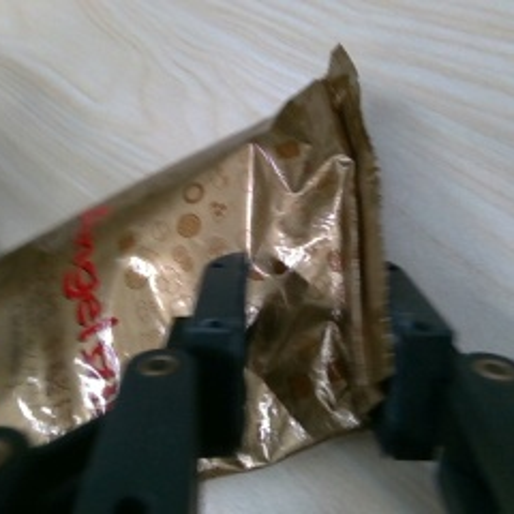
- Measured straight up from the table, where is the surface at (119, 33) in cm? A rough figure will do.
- about 0 centimetres
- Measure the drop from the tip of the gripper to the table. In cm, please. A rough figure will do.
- about 2 centimetres
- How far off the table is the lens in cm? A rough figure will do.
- about 13 centimetres
